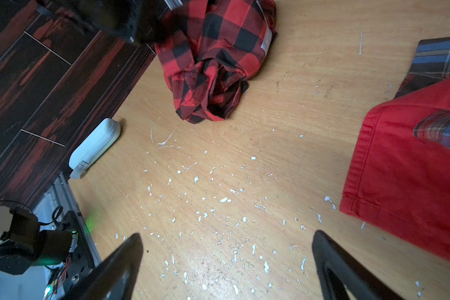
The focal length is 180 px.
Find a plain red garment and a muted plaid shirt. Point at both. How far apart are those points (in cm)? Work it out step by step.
Plain red garment: at (408, 190), depth ~ 19.0 cm
Muted plaid shirt: at (212, 52), depth ~ 33.3 cm
Difference in the image plane ~ 30.2 cm
Depth difference = 33.3 - 19.0 = 14.3 cm
Straight-line distance = sqrt(difference in the image plane**2 + depth difference**2) = sqrt(30.2**2 + 14.3**2) = 33.4 cm
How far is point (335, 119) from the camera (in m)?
0.261
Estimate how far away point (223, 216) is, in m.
0.278
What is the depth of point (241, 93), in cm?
36.9
